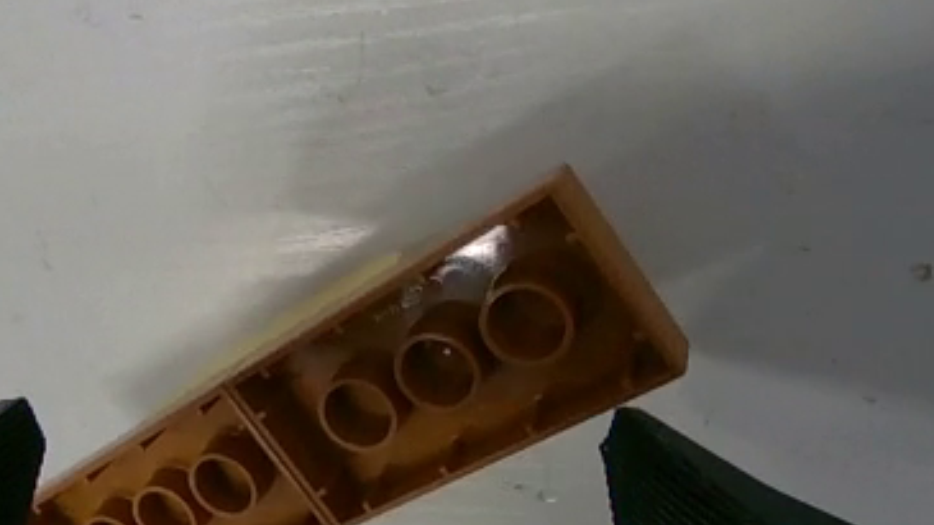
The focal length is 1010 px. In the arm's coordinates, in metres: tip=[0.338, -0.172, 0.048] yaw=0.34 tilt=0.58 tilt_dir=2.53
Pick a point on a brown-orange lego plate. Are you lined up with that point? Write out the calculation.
Brown-orange lego plate: at (362, 405)
Going straight down, the gripper lands at: (328, 408)
Offset right in the picture ≈ 0.004 m
Offset up in the picture ≈ 0.000 m
Picture right, in the arm's axes = (cos(yaw), sin(yaw)) = (cos(0.34), sin(0.34)) = (0.943, 0.333)
Picture up, in the arm's axes = (-sin(yaw), cos(yaw)) = (-0.333, 0.943)
Move = offset right * picture right + offset up * picture up = 0.004 * (0.943, 0.333) + 0.000 * (-0.333, 0.943) = (0.004, 0.001) m
New position = tip + move = (0.338, -0.172) + (0.004, 0.001) = (0.342, -0.171) m
Length of the move = sqrt(0.004^2 + 0.001^2) = 0.004 m
Lined up (within 0.02 m)? 0.004 < 0.02, so yes
